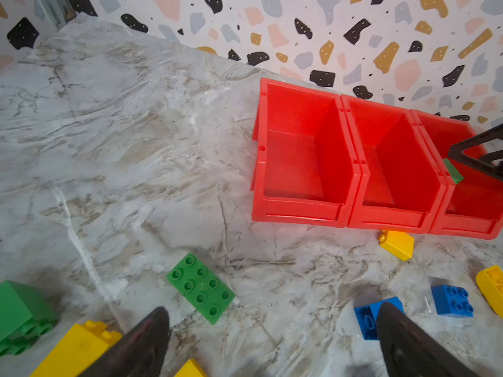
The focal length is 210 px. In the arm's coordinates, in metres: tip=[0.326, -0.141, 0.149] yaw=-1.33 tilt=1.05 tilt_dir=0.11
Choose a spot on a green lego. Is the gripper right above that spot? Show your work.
Green lego: pixel (23, 313)
Spot straight below the gripper: (237, 334)
Offset right in the picture ≈ -0.168 m
Offset up in the picture ≈ 0.012 m
Picture right, in the arm's axes = (cos(yaw), sin(yaw)) = (cos(-1.33), sin(-1.33)) = (0.238, -0.971)
Picture up, in the arm's axes = (-sin(yaw), cos(yaw)) = (0.971, 0.238)
Move = offset right * picture right + offset up * picture up = -0.168 * (0.238, -0.971) + 0.012 * (0.971, 0.238) = (-0.028, 0.166) m
Target = tip + move = (0.326, -0.141) + (-0.028, 0.166) = (0.298, 0.025) m
Length of the move = sqrt((-0.028)^2 + 0.166^2) = 0.168 m
Lined up (within 0.02 m)? 0.168 >= 0.02, so no
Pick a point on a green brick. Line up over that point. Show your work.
Green brick: pixel (193, 279)
Spot straight below the gripper: (237, 334)
Offset right in the picture ≈ -0.049 m
Offset up in the picture ≈ 0.043 m
Picture right, in the arm's axes = (cos(yaw), sin(yaw)) = (cos(-1.33), sin(-1.33)) = (0.238, -0.971)
Picture up, in the arm's axes = (-sin(yaw), cos(yaw)) = (0.971, 0.238)
Move = offset right * picture right + offset up * picture up = -0.049 * (0.238, -0.971) + 0.043 * (0.971, 0.238) = (0.030, 0.058) m
Target = tip + move = (0.326, -0.141) + (0.030, 0.058) = (0.356, -0.083) m
Length of the move = sqrt(0.030^2 + 0.058^2) = 0.065 m
Lined up before the move (within 0.02 m)? 0.065 >= 0.02, so no
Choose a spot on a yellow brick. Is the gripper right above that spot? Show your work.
Yellow brick: pixel (396, 242)
Spot straight below the gripper: (237, 334)
Offset right in the picture ≈ 0.204 m
Offset up in the picture ≈ 0.099 m
Picture right, in the arm's axes = (cos(yaw), sin(yaw)) = (cos(-1.33), sin(-1.33)) = (0.238, -0.971)
Picture up, in the arm's axes = (-sin(yaw), cos(yaw)) = (0.971, 0.238)
Move = offset right * picture right + offset up * picture up = 0.204 * (0.238, -0.971) + 0.099 * (0.971, 0.238) = (0.145, -0.175) m
Target = tip + move = (0.326, -0.141) + (0.145, -0.175) = (0.471, -0.316) m
Length of the move = sqrt(0.145^2 + (-0.175)^2) = 0.227 m
Lined up (within 0.02 m)? 0.227 >= 0.02, so no
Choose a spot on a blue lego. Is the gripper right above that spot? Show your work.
Blue lego: pixel (450, 297)
Spot straight below the gripper: (237, 334)
Offset right in the picture ≈ 0.256 m
Offset up in the picture ≈ 0.036 m
Picture right, in the arm's axes = (cos(yaw), sin(yaw)) = (cos(-1.33), sin(-1.33)) = (0.238, -0.971)
Picture up, in the arm's axes = (-sin(yaw), cos(yaw)) = (0.971, 0.238)
Move = offset right * picture right + offset up * picture up = 0.256 * (0.238, -0.971) + 0.036 * (0.971, 0.238) = (0.096, -0.240) m
Target = tip + move = (0.326, -0.141) + (0.096, -0.240) = (0.422, -0.381) m
Length of the move = sqrt(0.096^2 + (-0.240)^2) = 0.258 m
Lined up (within 0.02 m)? 0.258 >= 0.02, so no
